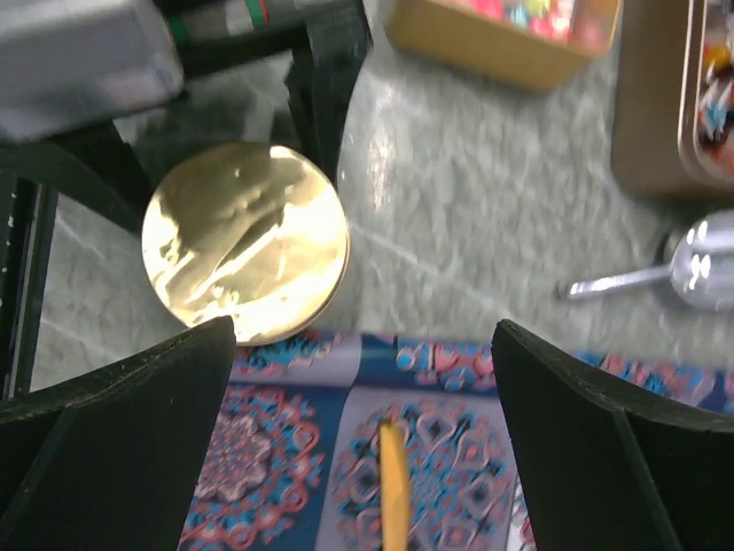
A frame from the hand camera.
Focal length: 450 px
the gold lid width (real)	0.081 meters.
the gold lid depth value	0.180 meters.
